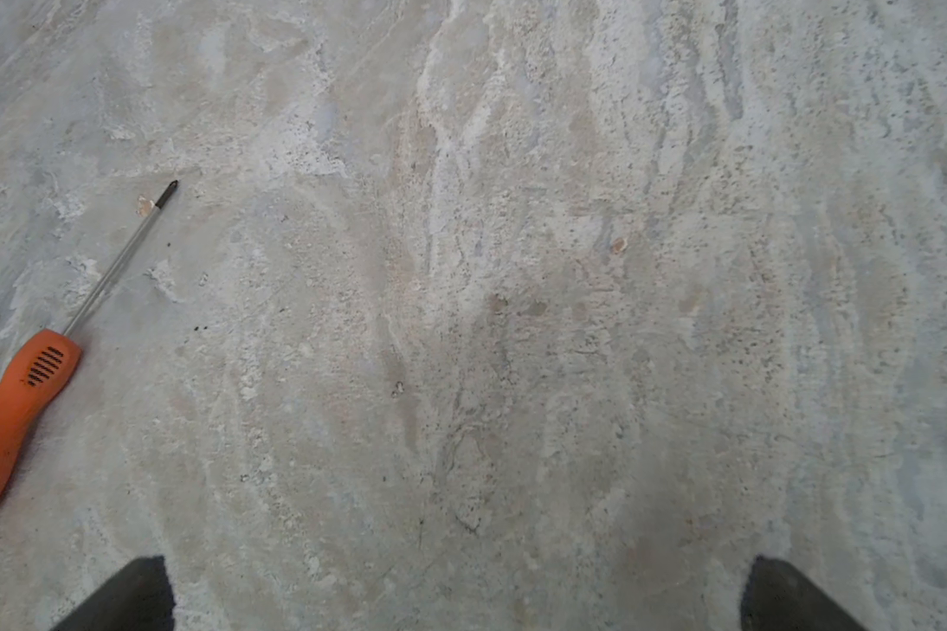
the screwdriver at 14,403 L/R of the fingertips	Left.
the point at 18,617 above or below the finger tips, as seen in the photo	Below.
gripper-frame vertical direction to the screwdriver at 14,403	Down.
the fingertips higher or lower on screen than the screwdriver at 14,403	Lower.
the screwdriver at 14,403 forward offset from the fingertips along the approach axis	99 millimetres.
